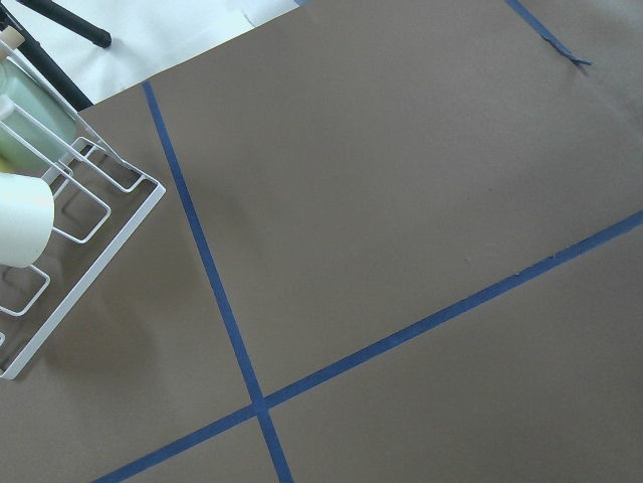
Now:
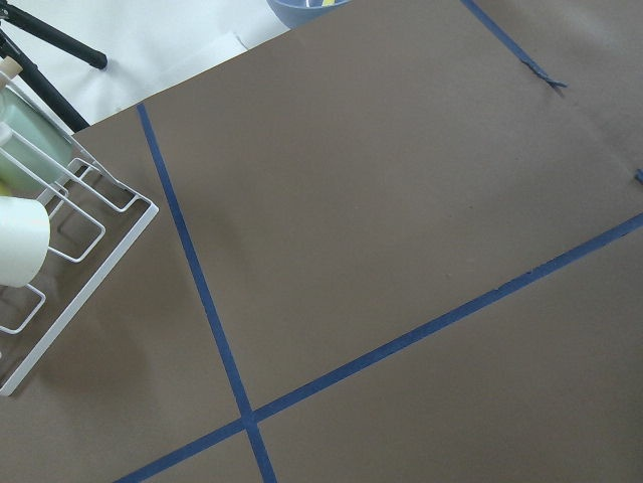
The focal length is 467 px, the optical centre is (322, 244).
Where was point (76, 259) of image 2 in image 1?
[81, 240]
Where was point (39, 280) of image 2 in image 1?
[43, 261]
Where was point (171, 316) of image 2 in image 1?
[179, 299]
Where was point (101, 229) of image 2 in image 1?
[107, 210]
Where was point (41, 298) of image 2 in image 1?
[46, 280]
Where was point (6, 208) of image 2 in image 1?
[9, 186]
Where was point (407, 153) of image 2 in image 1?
[423, 133]
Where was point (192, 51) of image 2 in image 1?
[198, 29]
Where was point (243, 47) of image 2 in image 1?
[250, 25]
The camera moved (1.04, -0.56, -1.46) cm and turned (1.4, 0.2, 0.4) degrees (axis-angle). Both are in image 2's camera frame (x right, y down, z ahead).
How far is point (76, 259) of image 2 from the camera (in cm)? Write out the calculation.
In image 1: (81, 240)
Lens distortion: small
Corrected for the turn = (81, 240) rotated by (-1.4, -0.2, -0.4) degrees = (79, 253)
Disparity in y = 253 - 259 = -6 px, too small to triangulate
Depth: about 48.0 cm
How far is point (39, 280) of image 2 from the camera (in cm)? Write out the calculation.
In image 1: (43, 261)
Lens distortion: small
Corrected for the turn = (43, 261) rotated by (-1.4, -0.2, -0.4) degrees = (41, 274)
Disparity in y = 274 - 280 = -6 px, too small to triangulate
Depth: about 47.6 cm
